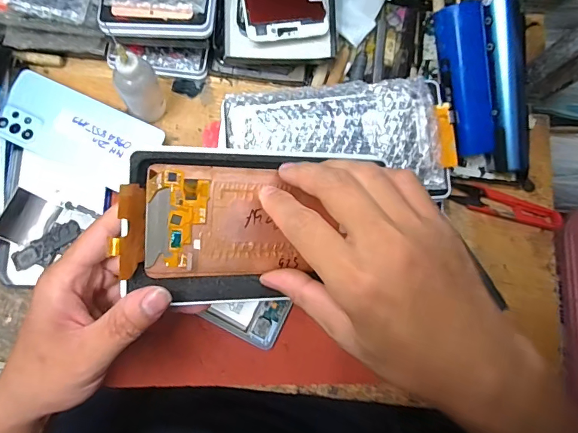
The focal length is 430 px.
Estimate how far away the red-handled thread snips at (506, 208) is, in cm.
39.7
